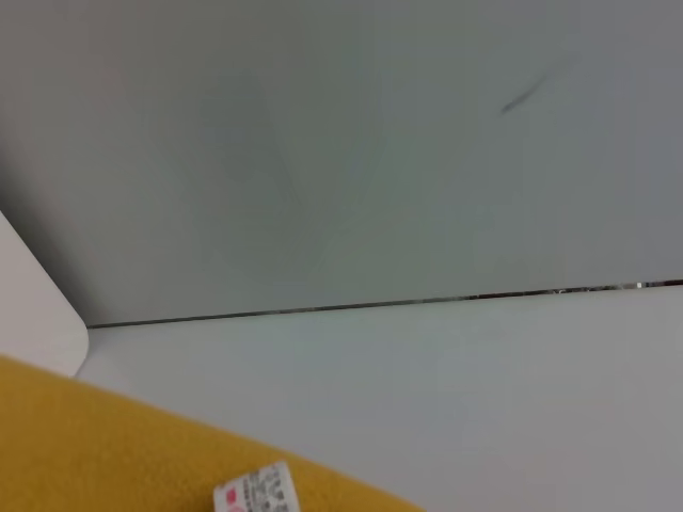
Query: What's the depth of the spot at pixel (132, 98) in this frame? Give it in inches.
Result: 19.0
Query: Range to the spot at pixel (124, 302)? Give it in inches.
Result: 25.5
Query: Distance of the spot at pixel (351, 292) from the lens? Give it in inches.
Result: 23.0
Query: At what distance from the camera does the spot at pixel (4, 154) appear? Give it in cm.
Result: 54.3
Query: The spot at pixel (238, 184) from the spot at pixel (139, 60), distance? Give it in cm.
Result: 11.6
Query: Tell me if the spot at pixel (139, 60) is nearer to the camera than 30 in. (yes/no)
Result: Yes
